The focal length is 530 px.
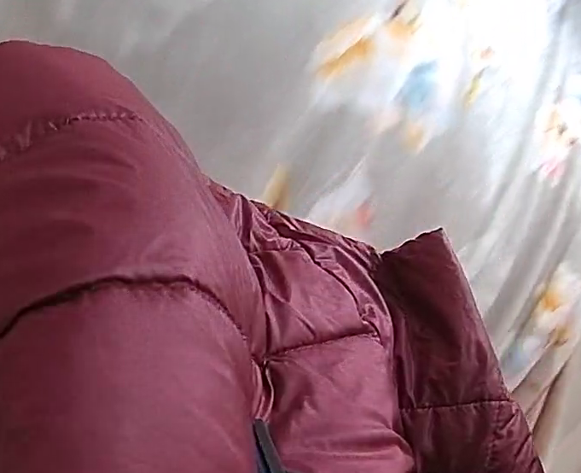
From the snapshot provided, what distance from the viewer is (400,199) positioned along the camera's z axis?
0.74 meters

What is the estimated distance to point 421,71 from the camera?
65.8 centimetres

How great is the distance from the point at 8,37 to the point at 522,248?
948 mm

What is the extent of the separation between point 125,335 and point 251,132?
18.47 inches

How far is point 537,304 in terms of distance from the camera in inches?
39.76

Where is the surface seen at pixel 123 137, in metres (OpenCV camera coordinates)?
(-0.037, -0.023, 0.113)

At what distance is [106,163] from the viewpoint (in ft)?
0.34

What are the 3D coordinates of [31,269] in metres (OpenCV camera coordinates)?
(-0.045, 0.005, 0.084)

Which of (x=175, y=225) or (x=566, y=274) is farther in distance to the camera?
(x=566, y=274)

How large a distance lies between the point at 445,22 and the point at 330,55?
0.712 ft

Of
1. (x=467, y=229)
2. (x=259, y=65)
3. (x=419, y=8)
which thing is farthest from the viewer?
(x=467, y=229)

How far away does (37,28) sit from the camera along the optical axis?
0.35 metres

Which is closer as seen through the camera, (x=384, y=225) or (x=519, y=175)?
(x=384, y=225)

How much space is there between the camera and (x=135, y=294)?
0.09 meters

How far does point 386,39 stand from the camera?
59.9 cm

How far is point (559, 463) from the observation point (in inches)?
39.55

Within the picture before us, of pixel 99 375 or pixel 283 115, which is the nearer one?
pixel 99 375

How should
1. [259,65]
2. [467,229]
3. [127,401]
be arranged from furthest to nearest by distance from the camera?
[467,229] > [259,65] > [127,401]

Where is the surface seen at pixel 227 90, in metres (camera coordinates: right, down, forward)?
(-0.055, -0.141, 0.491)

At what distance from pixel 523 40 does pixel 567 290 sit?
526 millimetres

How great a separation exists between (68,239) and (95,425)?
0.115 ft

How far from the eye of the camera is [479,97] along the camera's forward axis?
30.00 inches

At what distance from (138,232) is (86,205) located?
1.1cm
